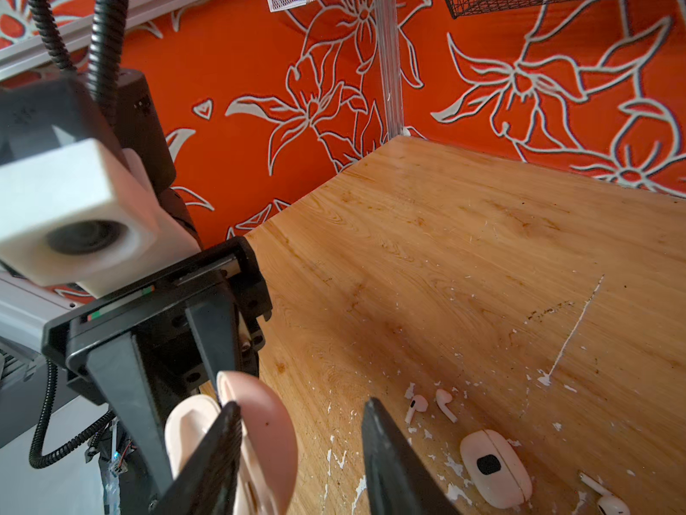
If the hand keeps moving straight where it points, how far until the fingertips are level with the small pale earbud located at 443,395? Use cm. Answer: 16.3 cm.
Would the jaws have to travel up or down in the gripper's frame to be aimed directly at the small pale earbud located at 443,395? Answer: Down.
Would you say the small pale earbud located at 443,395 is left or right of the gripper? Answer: Right.
